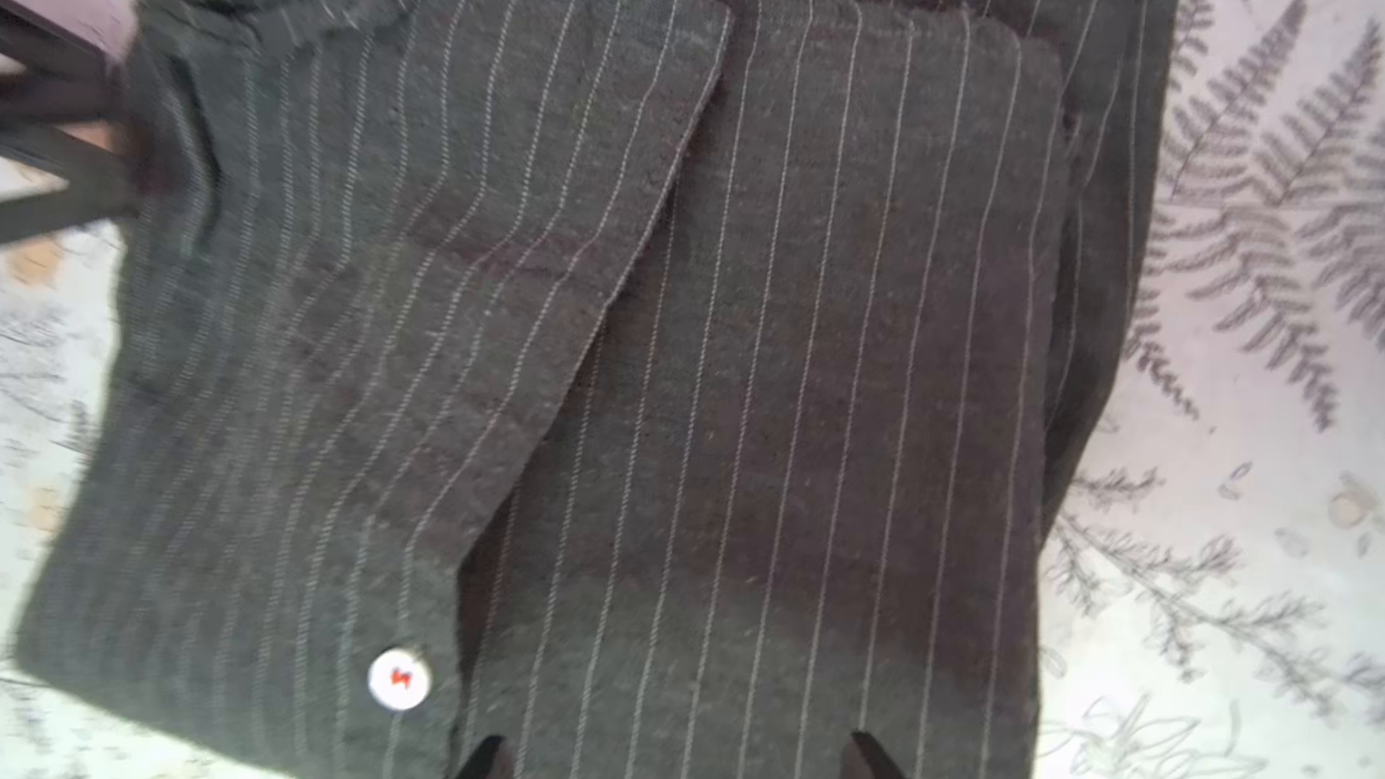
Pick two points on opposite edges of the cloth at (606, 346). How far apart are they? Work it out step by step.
True span: about 27.3 cm
Opposite edges: (129, 253), (1085, 440)
Span in the image = sqrt((1085 - 129)^2 + (440 - 253)^2) = 974 px
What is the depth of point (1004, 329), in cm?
15.0
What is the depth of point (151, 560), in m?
0.179
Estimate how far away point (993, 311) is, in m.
0.150
